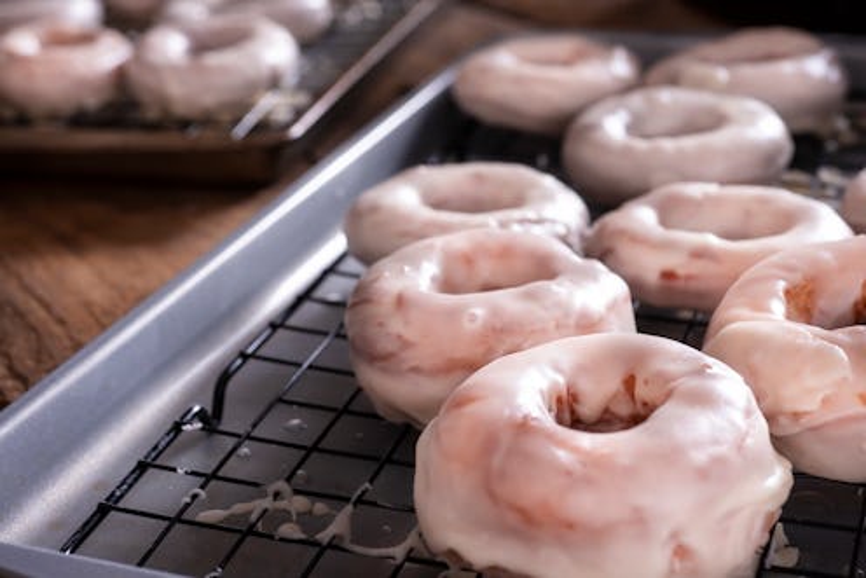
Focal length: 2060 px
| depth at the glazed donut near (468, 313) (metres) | 0.634 |
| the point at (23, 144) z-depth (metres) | 0.865 |
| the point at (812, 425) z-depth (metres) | 0.597 |
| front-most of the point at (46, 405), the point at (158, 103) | point at (46, 405) |
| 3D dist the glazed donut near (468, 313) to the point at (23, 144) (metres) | 0.302 |
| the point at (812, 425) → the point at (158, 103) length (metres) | 0.397 |
